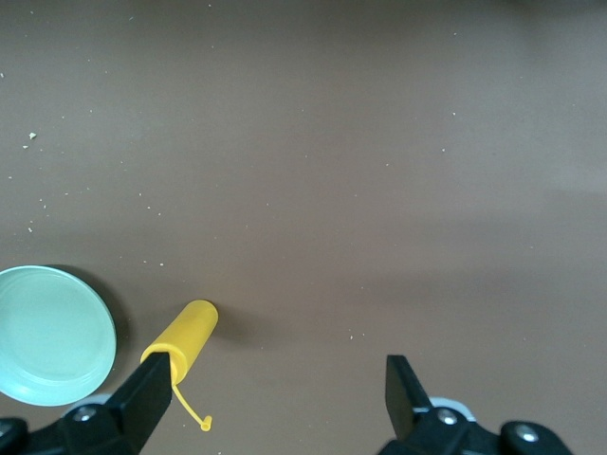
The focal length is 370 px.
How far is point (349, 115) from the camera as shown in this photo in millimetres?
454

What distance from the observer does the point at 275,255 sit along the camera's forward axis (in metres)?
0.484

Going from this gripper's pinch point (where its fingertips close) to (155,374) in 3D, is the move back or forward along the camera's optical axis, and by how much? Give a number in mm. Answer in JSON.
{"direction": "back", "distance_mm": 30}

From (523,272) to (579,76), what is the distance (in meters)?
0.252

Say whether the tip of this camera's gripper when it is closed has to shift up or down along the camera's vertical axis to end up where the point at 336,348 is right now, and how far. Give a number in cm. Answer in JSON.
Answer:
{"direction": "down", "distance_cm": 10.4}

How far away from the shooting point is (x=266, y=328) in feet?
1.644

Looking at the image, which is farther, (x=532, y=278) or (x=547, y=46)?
(x=532, y=278)

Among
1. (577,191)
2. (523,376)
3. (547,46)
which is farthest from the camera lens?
(523,376)

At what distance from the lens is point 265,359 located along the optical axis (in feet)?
1.669

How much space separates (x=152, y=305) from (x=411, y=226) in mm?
363

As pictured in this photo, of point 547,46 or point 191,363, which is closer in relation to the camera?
point 191,363

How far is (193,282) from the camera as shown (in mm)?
492

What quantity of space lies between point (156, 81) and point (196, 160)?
0.352ft

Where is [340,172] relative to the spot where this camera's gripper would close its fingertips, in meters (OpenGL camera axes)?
(0.054, 0.132, -0.302)

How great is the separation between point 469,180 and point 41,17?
0.562m

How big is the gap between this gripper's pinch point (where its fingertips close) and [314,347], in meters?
0.356

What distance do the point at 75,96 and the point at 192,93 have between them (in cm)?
14.7

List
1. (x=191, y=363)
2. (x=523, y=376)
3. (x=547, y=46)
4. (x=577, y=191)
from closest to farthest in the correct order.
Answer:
(x=191, y=363) → (x=547, y=46) → (x=577, y=191) → (x=523, y=376)

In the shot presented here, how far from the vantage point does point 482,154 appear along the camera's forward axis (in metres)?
0.460

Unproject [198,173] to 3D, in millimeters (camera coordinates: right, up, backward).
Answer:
(-137, 71, -468)

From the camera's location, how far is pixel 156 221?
479mm

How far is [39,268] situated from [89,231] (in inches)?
2.99

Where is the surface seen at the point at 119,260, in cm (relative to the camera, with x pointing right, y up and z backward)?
(-24.9, -4.2, -48.9)

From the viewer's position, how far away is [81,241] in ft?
1.591

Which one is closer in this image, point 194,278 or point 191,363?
point 191,363

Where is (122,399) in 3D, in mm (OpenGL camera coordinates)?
(-57, -53, -114)

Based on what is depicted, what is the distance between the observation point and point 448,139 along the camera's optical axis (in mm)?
458
